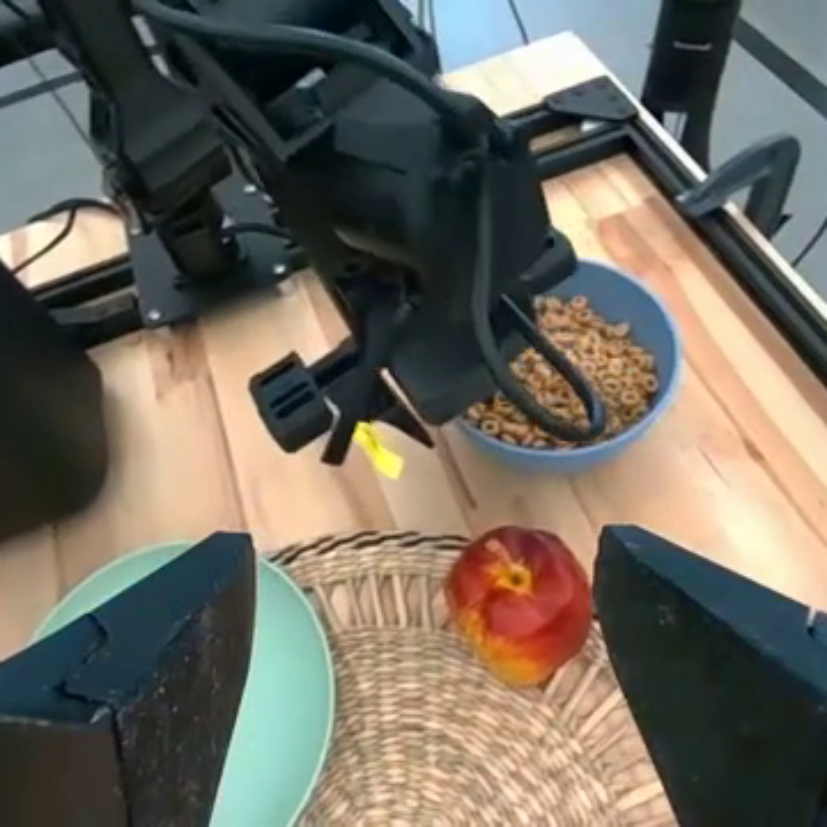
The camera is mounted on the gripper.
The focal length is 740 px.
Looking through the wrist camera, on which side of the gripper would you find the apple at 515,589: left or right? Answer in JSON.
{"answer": "right"}
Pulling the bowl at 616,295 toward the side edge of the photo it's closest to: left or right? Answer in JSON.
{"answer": "right"}
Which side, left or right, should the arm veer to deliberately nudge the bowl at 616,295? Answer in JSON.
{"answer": "right"}
